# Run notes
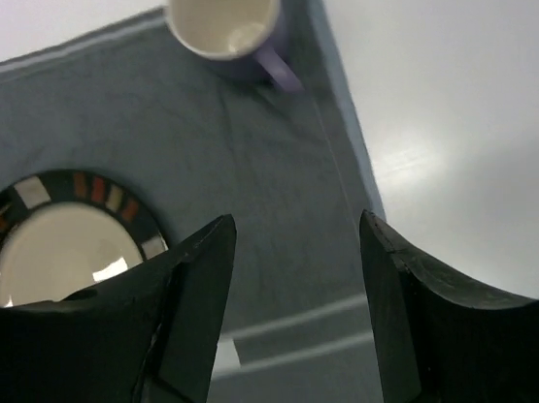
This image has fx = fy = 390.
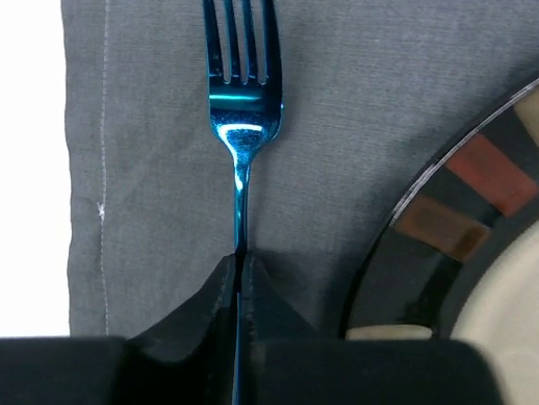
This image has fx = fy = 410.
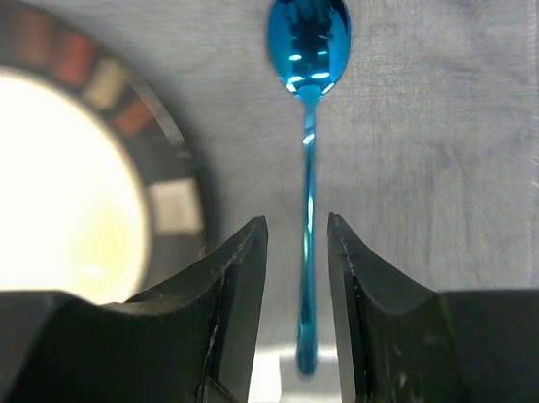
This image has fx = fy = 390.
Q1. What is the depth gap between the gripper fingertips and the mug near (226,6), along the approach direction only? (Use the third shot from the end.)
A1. 21.8cm.

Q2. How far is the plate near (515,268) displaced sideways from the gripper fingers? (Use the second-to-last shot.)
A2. Close to 8.4cm to the right.

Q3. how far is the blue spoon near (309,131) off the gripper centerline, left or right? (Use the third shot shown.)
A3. 0.5cm to the right, roughly.

